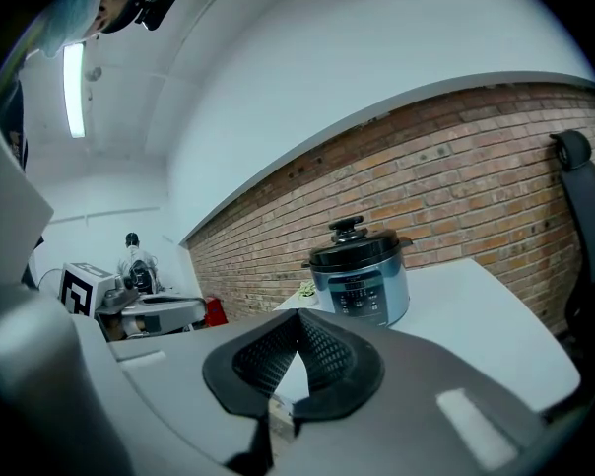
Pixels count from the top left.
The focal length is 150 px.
Operator: The point at (351,233) — depth, in centimeters? Answer in JSON.
Robot: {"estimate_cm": 37.4}
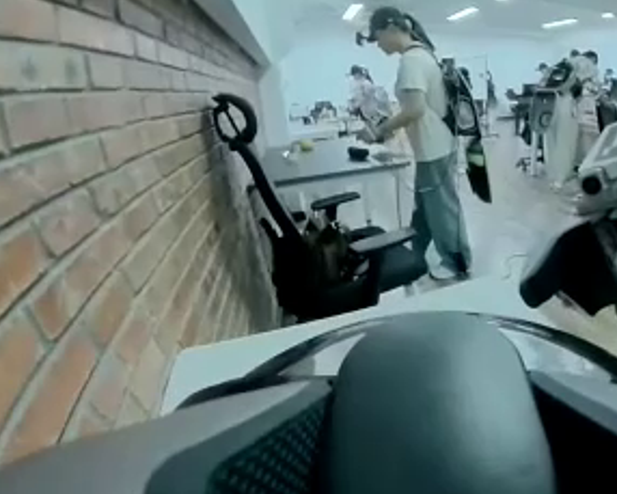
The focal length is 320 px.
Operator: The point at (313,154) — depth, in centimeters? Answer in JSON.
Robot: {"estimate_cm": 209.6}
